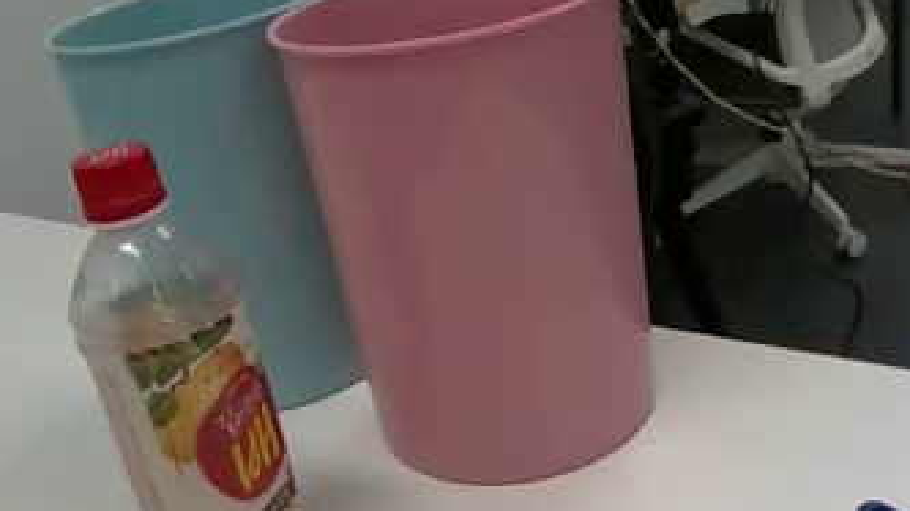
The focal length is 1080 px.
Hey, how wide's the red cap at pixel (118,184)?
about 2.9 cm
